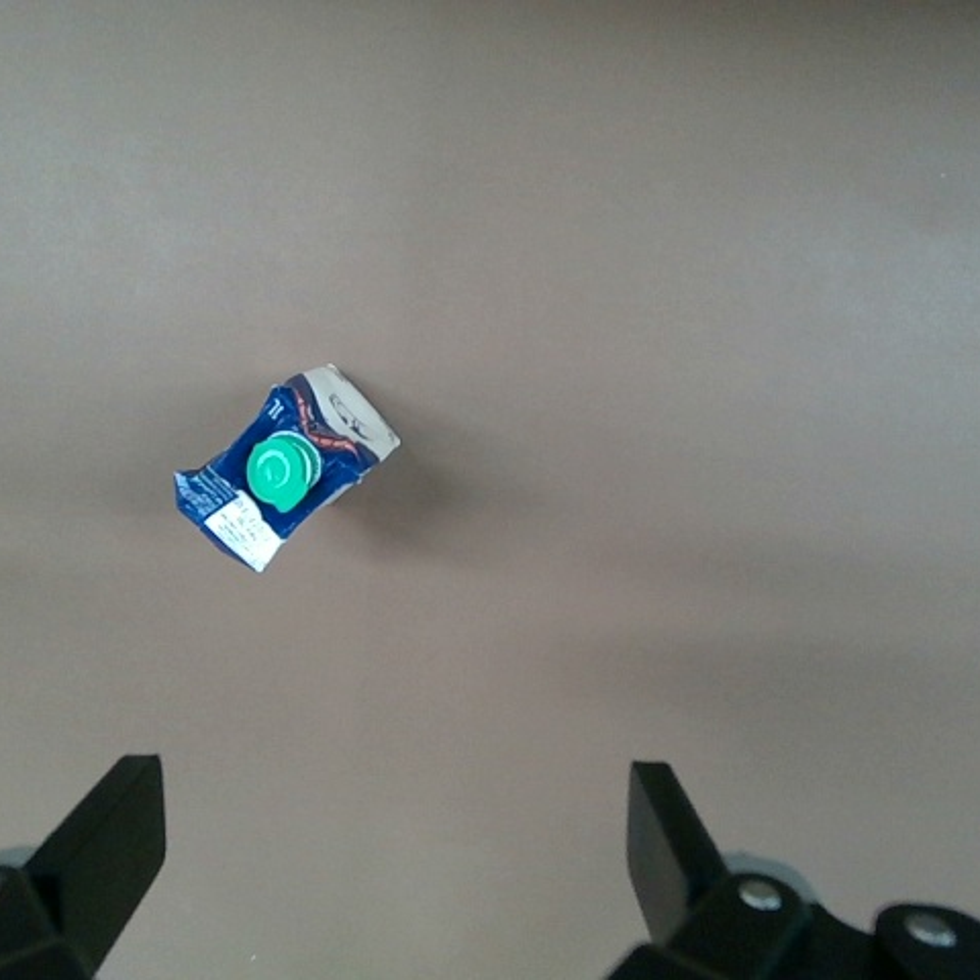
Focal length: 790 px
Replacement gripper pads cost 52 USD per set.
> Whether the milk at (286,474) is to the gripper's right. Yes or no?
No
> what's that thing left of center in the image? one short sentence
It's a small drink carton with a screw cap.
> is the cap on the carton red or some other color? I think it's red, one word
Green.
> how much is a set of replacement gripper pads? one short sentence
A set costs 52 USD.
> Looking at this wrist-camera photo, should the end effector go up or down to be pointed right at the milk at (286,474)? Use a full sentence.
Pointing the TCP at the milk at (286,474) means moving it in the image up.
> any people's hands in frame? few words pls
No, no hands visible.
